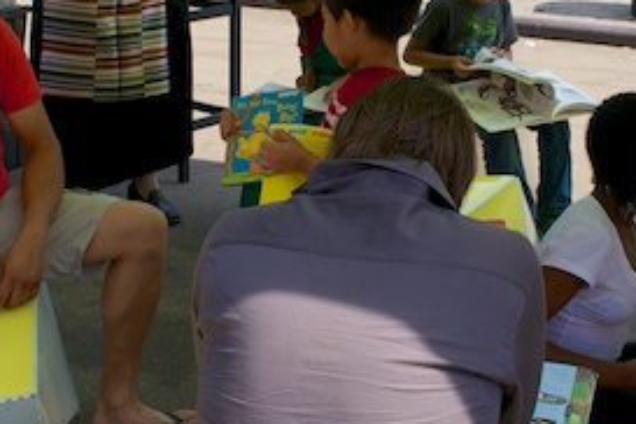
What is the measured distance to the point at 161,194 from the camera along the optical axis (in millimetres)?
6216

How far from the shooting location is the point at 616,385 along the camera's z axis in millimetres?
3567

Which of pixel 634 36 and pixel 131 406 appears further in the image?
pixel 634 36

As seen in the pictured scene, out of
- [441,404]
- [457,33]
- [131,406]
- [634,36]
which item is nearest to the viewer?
[441,404]

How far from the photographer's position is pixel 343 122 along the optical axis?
2.47m

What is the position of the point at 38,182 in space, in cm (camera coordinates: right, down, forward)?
(-72, -8, 397)

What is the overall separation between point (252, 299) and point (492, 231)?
0.39 metres

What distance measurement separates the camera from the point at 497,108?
4.89 m

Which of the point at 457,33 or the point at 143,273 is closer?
the point at 143,273

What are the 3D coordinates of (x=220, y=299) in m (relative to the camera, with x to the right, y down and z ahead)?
(-0.14, 0.13, 2.26)

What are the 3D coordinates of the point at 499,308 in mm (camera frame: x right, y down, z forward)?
(271, 144, 2247)

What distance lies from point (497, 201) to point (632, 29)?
5855 mm

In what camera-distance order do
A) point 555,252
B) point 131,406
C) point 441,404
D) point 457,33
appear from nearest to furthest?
point 441,404
point 555,252
point 131,406
point 457,33

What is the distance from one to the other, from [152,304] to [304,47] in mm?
1427

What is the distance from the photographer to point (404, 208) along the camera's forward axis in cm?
228

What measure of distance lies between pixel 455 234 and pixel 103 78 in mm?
3245

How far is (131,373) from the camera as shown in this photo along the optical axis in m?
4.15

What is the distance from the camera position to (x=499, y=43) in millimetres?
5357

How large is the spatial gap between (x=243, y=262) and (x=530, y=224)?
1.79m

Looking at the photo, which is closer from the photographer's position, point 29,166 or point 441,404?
point 441,404

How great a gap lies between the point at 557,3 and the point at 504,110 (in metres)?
5.67

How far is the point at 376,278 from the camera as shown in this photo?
2201 mm

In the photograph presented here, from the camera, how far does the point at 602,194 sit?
11.8 feet
